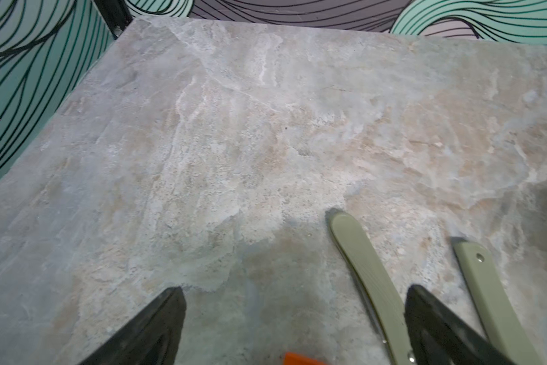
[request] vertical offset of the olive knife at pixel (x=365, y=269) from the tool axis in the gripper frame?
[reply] Down 4 centimeters.
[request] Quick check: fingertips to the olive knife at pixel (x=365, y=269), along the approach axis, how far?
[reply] Approximately 4 centimeters.
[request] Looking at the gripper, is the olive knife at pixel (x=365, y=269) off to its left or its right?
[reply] Right.
